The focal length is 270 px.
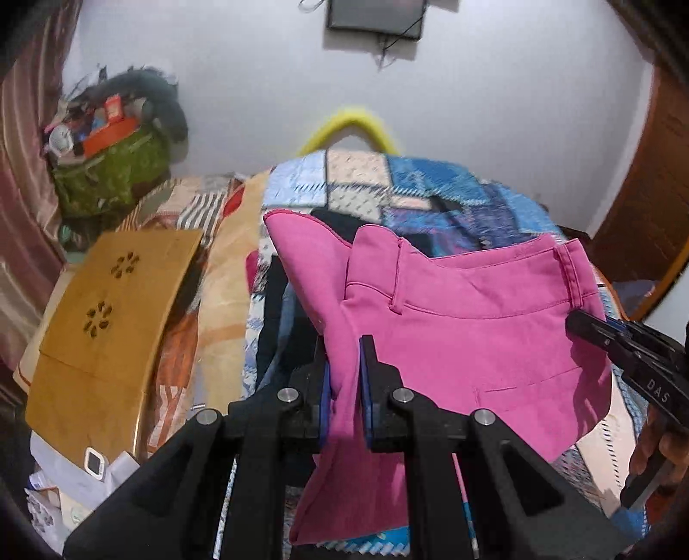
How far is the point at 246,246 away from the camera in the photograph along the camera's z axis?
0.410 meters

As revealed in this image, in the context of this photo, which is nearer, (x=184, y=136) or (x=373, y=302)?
(x=373, y=302)

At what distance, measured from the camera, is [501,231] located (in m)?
0.481

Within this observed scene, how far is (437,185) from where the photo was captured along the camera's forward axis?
53.3 centimetres

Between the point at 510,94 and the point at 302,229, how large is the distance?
148.7 cm

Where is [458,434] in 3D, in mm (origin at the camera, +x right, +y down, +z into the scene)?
(32, 44, 60)

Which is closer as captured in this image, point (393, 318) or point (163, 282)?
point (393, 318)

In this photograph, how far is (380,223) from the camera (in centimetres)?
47.3

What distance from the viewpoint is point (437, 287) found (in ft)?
0.446

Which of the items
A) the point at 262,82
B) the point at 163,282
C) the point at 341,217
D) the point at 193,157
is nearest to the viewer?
the point at 341,217

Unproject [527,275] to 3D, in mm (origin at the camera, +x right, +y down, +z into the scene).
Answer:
(124, -1, 151)

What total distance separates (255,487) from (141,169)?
1331 mm

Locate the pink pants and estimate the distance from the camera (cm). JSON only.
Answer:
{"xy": [465, 332], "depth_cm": 12.8}

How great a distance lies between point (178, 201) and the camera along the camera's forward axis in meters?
0.597

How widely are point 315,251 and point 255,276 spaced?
0.905 feet

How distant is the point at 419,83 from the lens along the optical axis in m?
0.942

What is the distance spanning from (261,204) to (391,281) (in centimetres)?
40.8

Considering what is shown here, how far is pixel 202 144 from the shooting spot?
1.099 m
